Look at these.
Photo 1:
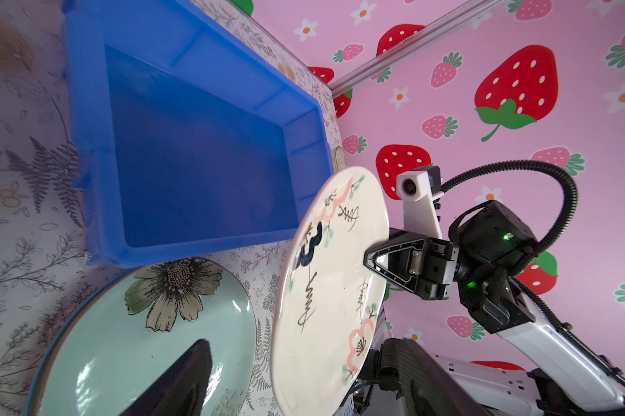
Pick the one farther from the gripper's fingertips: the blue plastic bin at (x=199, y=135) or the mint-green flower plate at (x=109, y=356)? the blue plastic bin
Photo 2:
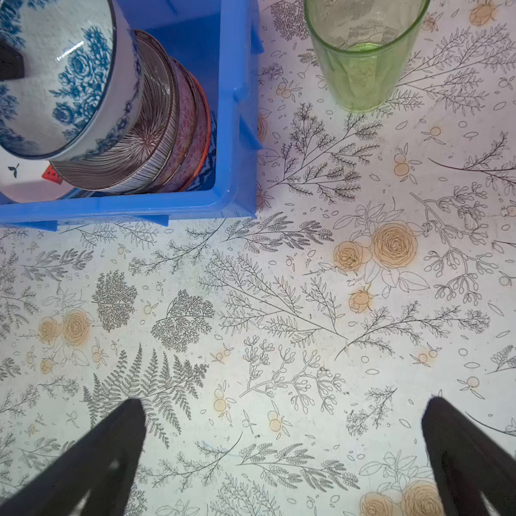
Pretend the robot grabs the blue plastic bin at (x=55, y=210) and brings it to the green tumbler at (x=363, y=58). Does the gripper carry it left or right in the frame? right
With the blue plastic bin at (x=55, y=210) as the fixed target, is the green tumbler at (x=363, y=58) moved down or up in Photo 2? down
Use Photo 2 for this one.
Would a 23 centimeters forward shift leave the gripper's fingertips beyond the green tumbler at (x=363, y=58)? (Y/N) Y
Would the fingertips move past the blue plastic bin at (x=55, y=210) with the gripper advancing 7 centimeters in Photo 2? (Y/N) N
